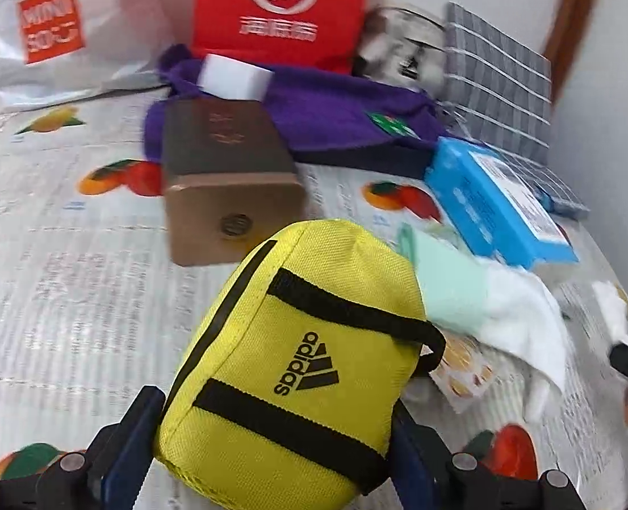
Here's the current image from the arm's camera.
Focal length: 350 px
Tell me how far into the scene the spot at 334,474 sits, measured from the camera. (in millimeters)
Approx. 78 millimeters
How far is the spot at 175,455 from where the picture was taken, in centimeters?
Approx. 7.5 centimeters
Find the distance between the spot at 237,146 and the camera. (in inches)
Approx. 8.0 inches
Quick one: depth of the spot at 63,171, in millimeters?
Approx. 249 millimeters
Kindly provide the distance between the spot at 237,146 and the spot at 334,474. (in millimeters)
Approx. 183 millimeters
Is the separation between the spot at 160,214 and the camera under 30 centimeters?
Yes
